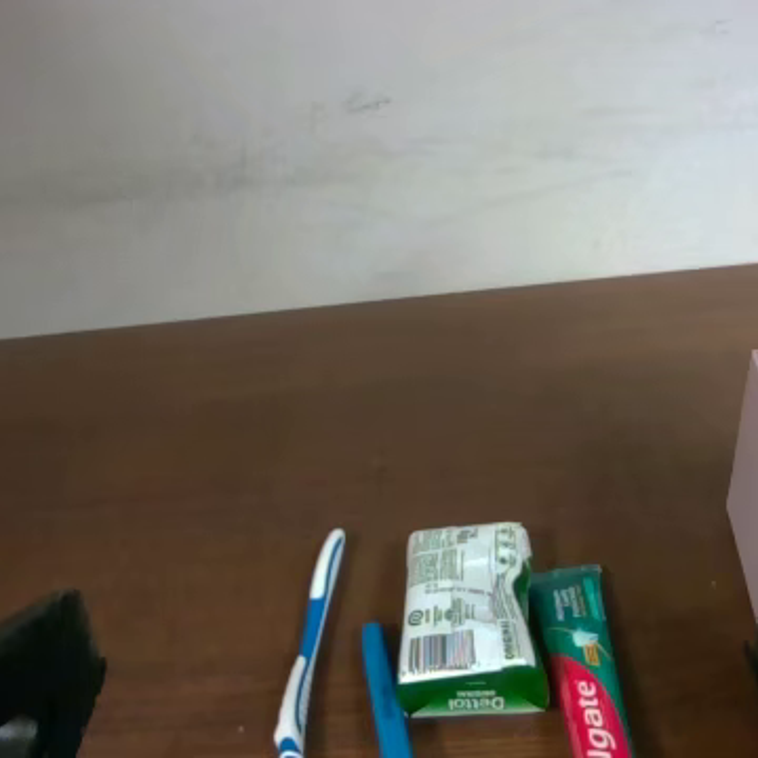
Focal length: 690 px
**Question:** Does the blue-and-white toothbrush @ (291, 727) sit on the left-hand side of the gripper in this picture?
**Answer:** Yes.

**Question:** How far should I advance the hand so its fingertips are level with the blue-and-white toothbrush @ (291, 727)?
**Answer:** Roughly 4.0 in ahead of the tips.

